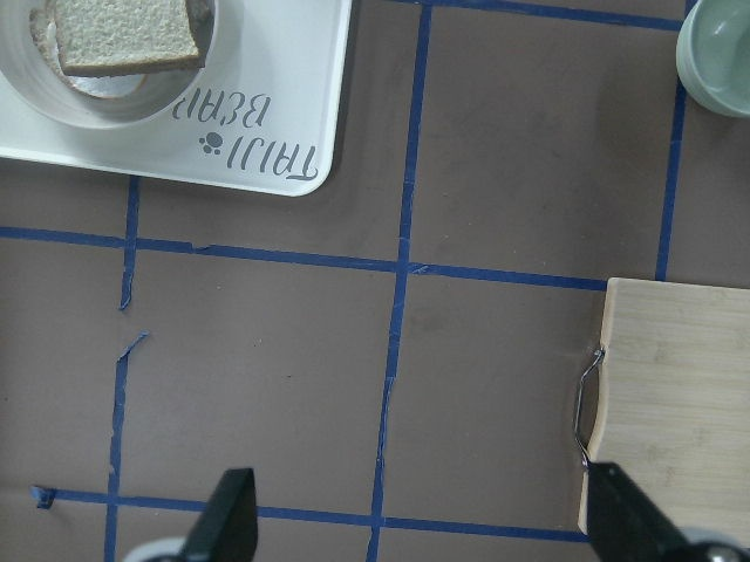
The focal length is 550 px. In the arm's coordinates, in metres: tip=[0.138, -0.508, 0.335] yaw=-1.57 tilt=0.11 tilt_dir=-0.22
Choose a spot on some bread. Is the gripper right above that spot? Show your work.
Bread: pixel (122, 29)
Where the gripper would land: (383, 344)
Gap right in the image ≈ -0.205 m
Gap up in the image ≈ 0.265 m
Image right, in the arm's axes = (cos(yaw), sin(yaw)) = (cos(-1.57), sin(-1.57)) = (0.001, -1.000)
Image up, in the arm's axes = (-sin(yaw), cos(yaw)) = (1.000, 0.001)
Move = gap right · image right + gap up · image up = -0.205 · (0.001, -1.000) + 0.265 · (1.000, 0.001) = (0.265, 0.205) m
New position = tip + move = (0.138, -0.508) + (0.265, 0.205) = (0.403, -0.303) m
Distance to move = √(0.265² + 0.205²) = 0.335 m
Lined up (within 0.02 m)? 0.335 ≥ 0.02, so no
